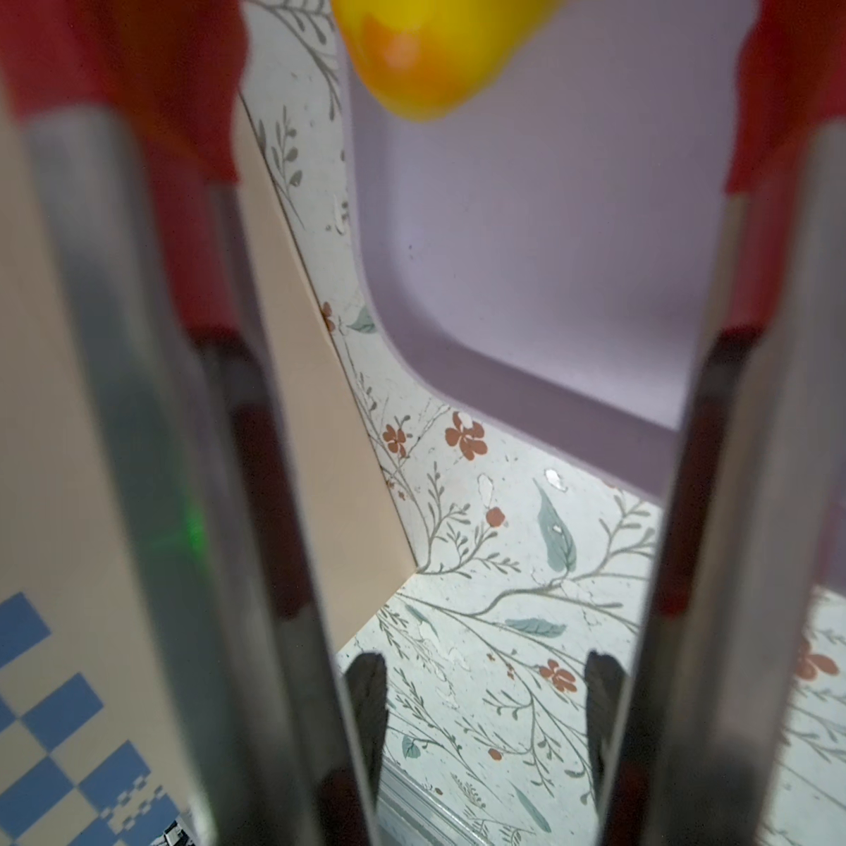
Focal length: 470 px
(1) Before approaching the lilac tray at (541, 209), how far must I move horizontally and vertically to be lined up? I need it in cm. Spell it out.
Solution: Right: one centimetre, up: eight centimetres.
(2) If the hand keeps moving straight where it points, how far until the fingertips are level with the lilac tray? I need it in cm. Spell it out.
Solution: Five centimetres.
